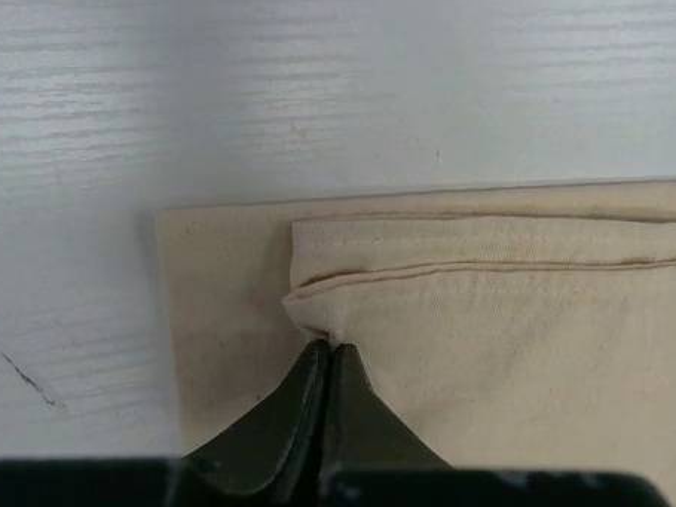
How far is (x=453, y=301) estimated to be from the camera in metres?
0.158

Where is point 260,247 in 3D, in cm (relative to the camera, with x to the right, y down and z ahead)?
(-1.9, -0.1, 14.3)

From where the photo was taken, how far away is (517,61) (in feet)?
0.474

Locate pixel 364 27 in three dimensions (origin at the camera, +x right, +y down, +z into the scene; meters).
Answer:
(0.006, -0.051, 0.134)

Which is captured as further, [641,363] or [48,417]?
[641,363]

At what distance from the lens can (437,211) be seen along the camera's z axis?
0.150 metres

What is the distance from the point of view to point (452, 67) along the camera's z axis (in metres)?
0.141

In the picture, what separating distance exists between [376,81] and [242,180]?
3.9 centimetres

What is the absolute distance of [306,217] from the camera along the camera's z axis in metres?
0.144

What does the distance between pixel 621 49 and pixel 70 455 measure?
175 millimetres

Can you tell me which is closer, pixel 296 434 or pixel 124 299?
pixel 296 434

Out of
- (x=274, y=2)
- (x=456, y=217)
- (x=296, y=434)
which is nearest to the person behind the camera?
(x=296, y=434)

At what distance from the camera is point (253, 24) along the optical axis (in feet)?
0.424

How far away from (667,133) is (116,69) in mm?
142

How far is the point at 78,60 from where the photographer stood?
0.407 ft

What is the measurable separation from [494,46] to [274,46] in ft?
0.174

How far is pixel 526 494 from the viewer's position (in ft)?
0.101

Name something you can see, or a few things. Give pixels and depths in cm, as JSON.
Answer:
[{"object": "cloth wrap", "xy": [598, 370], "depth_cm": 17.6}]
